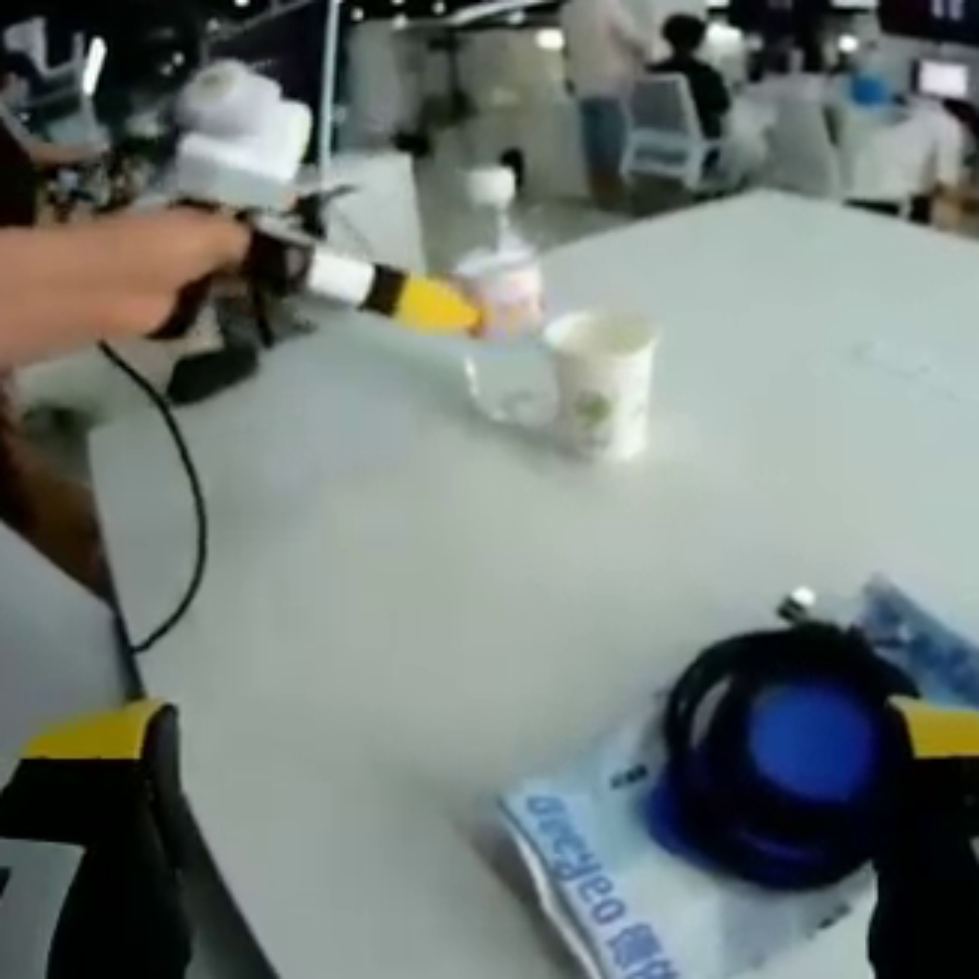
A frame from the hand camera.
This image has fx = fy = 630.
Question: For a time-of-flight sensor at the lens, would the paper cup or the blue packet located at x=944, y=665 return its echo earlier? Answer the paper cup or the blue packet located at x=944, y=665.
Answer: The blue packet.

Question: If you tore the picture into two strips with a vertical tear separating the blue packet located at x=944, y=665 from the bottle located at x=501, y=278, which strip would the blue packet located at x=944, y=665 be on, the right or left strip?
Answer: Right.

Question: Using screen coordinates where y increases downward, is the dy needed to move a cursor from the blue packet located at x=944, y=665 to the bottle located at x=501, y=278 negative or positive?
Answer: Negative.

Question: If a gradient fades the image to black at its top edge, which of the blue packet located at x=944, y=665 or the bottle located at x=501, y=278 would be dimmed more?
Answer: The bottle.

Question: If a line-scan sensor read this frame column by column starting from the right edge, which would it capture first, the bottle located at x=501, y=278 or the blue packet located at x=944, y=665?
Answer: The blue packet.

